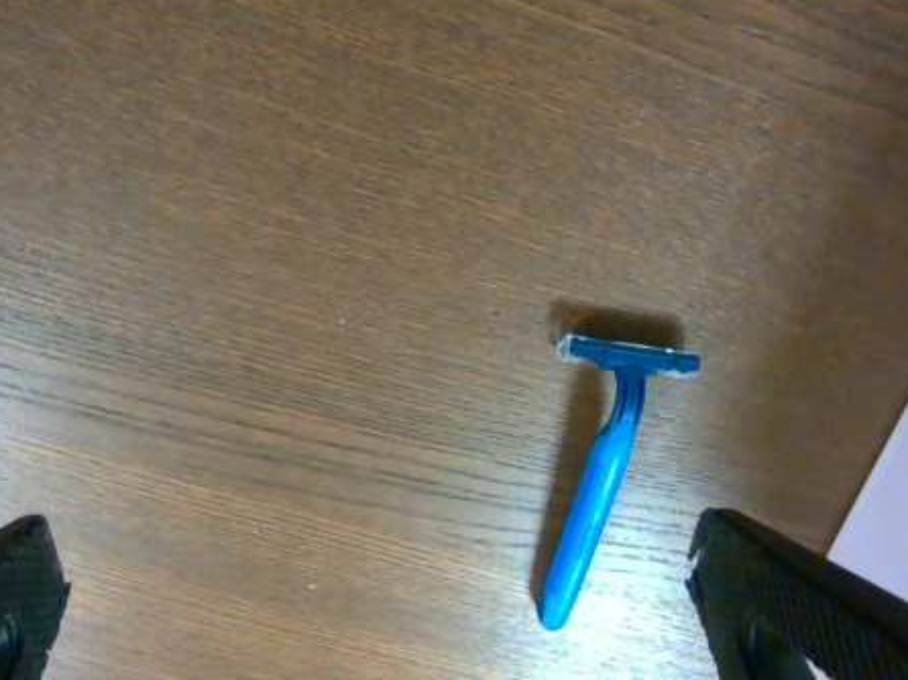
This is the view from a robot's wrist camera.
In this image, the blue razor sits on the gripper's right.
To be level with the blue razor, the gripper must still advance 107 millimeters.
